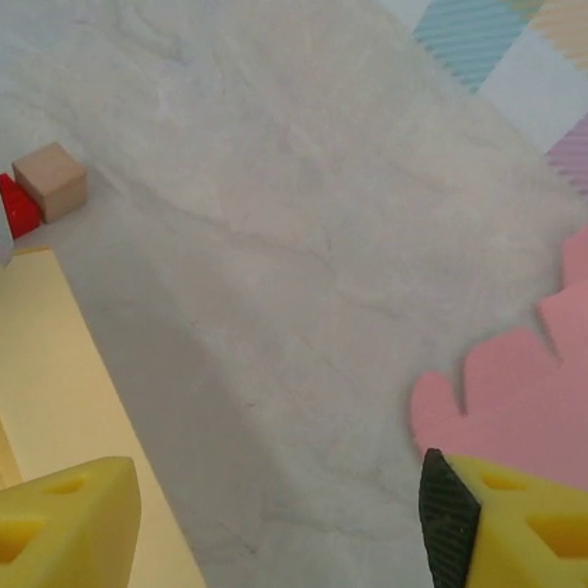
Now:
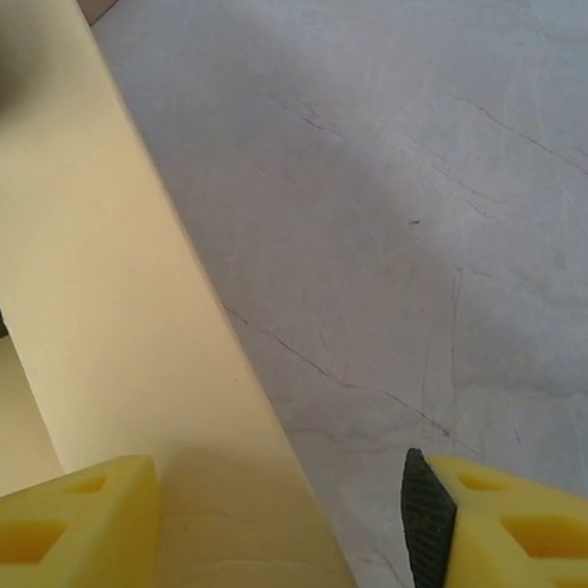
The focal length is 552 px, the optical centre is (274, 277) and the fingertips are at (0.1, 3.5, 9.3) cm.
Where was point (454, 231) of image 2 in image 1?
[274, 414]
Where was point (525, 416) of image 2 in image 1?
[303, 544]
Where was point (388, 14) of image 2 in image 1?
[252, 264]
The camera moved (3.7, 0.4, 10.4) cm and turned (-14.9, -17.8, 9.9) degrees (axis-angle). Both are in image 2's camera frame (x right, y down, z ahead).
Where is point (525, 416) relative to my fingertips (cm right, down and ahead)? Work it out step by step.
In image 1: (303, 544)
Lens distortion: small
Corrected for the turn = (303, 544) rotated by (14.9, 17.8, -9.9) degrees = (508, 373)
Parallax in y = 373 - 416 = -43 px
Pixels from centre = 373 - 277 = 96 px
Depth = (focal length * move down - pixels from centre * move ahead) / parallax = (552 * 0.4 - 96 * 10.4) / (-43) = (220.8 - 998.4) / (-43) = -777.6 / (-43) = 18.1 cm
Right of the camera = (x - centre x) * depth / focal length = (525 - 274) * 18.1 / 552 = 8.2 cm
Down from the camera = (y - centre y) * depth / focal length = (416 - 277) * 18.1 / 552 = 4.6 cm
Offset = (right, down, depth) - fingertips = (8.2, 4.6, 18.1) - (0.1, 3.5, 9.3) = (8.1, 1.1, 8.8) cm
Between the fingers? no
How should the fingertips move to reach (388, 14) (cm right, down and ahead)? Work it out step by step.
In image 1: (252, 264)
Lens distortion: small
Corrected for the turn = (252, 264) rotated by (14.9, 17.8, -9.9) degrees = (415, 101)
Parallax in y = 101 - 14 = 87 px
Pixels from centre = 101 - 277 = -176 px
Depth = (focal length * move down - pixels from centre * move ahead) / parallax = (552 * 0.4 - (-176) * 10.4) / 87 = (220.8 - (-1830.4)) / 87 = 2051.2 / 87 = 23.6 cm
Right of the camera: about 4.9 cm
Down from the camera: about -11.4 cm
Offset = (right, down, depth) - fingertips = (4.9, -11.4, 23.6) - (0.1, 3.5, 9.3) = (4.8, -14.9, 14.3) cm
Between the fingers? no
